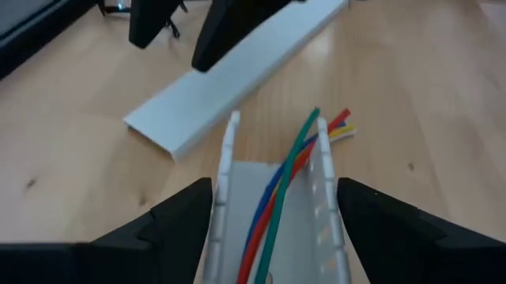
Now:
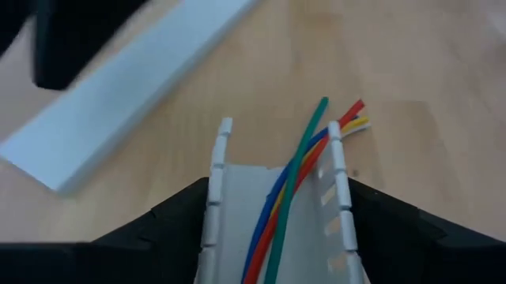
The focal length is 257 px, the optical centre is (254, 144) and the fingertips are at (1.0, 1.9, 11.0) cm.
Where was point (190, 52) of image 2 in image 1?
[271, 61]
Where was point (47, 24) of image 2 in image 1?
[223, 15]
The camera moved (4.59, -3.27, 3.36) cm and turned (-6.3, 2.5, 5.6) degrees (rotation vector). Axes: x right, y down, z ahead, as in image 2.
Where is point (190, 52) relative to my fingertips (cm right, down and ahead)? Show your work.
Same point in image 1: (271, 61)
Lens distortion: small
Corrected for the turn = (271, 61) rotated by (6.3, -2.5, -5.6) degrees = (250, 28)
Disparity in x = 250 - 190 = 60 px
Pixels from centre = 250 - 254 = -4 px
Depth = (focal length × move right - pixels from centre × move ahead) / disparity = (257 × 4.59 - (-4) × 3.36) / 60 = (1179.63 - (-13.44)) / 60 = 1193.07 / 60 = 19.9 cm
Right of the camera = (x - centre x) × depth / focal length = (190 - 254) × 19.9 / 257 = -5.0 cm
Down from the camera = (y - centre y) × depth / focal length = (52 - 144) × 19.9 / 257 = -7.1 cm
From the fingertips = (right, down, depth) - fingertips = (-5.0, -7.1, 19.9) - (1.0, 1.9, 11.0) = (-6.0, -9.0, 8.9) cm
If I closed now, would that point be between the fingertips? no
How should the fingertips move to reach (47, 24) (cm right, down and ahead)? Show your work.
Same point in image 1: (223, 15)
Lens distortion: small
Corrected for the turn = (223, 15) rotated by (6.3, -2.5, -5.6) degrees = (194, -19)
Disparity in x = 194 - 47 = 147 px
Pixels from centre = 194 - 254 = -60 px
Depth = (focal length × move right - pixels from centre × move ahead) / disparity = (257 × 4.59 - (-60) × 3.36) / 147 = (1179.63 - (-201.6)) / 147 = 1381.23 / 147 = 9.4 cm
Right of the camera ≈ -7.7 cm
Down from the camera ≈ -4.5 cm
From the fingertips = (right, down, depth) - fingertips = (-7.7, -4.5, 9.4) - (1.0, 1.9, 11.0) = (-8.7, -6.4, -1.6) cm
If I closed now, would that point be between the fingertips? no
